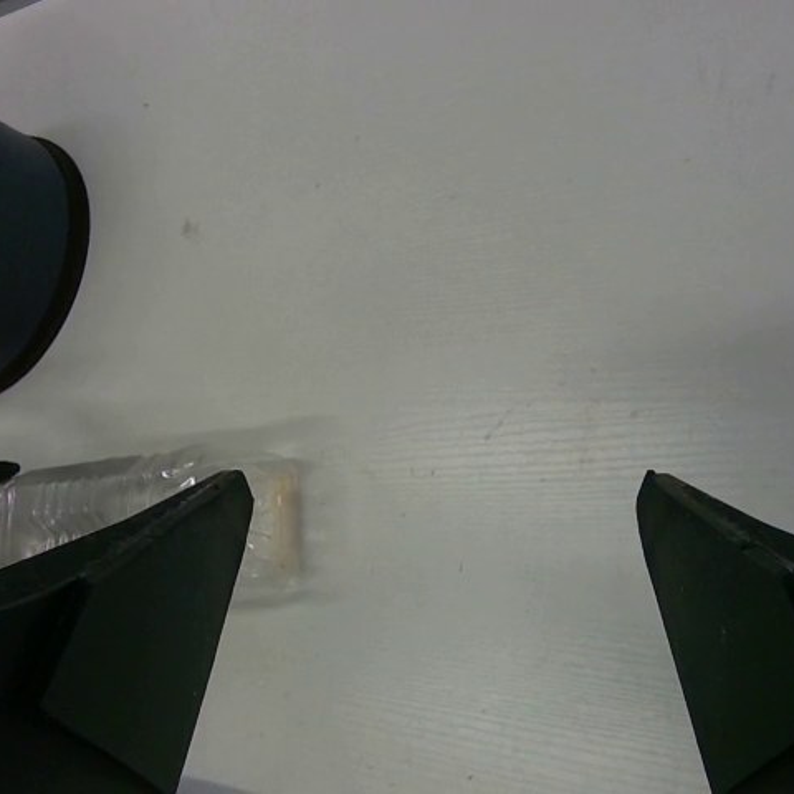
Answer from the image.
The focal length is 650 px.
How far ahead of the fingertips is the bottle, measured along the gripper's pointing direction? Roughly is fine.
around 13cm

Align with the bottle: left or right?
left

